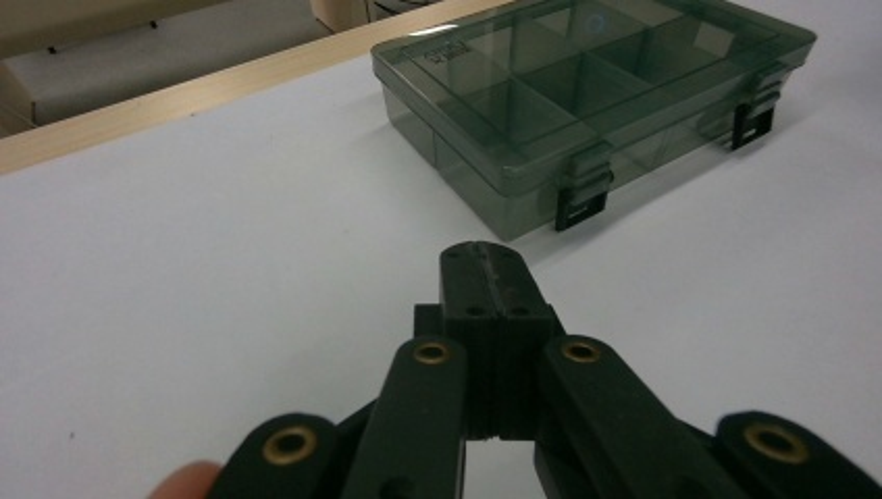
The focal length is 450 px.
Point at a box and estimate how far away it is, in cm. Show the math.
Location: (593, 94)
Edges: (419, 151), (813, 33)
Size in pixels = sqrt((813 - 419)^2 + (151 - 33)^2) = 411 px
Physical size: about 21.8 cm
Depth = focal length * physical size / size in pixels = 450 * 21.8 / 411 = 23.9 cm
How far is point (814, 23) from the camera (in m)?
0.35
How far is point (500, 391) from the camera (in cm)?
8.0
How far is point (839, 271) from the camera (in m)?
0.20
